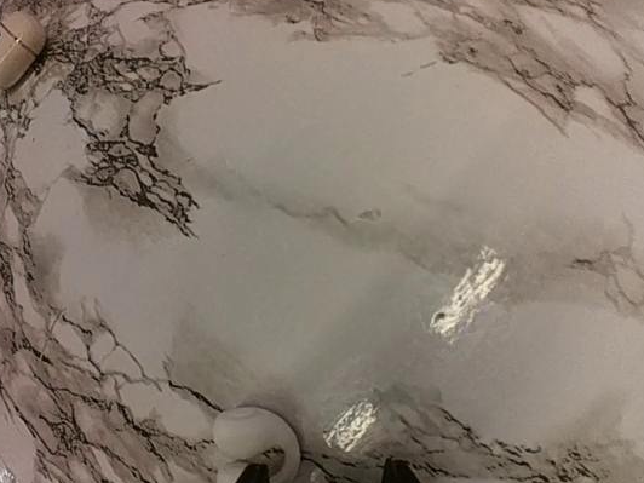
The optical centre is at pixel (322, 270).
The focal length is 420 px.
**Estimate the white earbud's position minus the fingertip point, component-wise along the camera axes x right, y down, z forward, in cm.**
(-2.1, -1.1, 0.6)

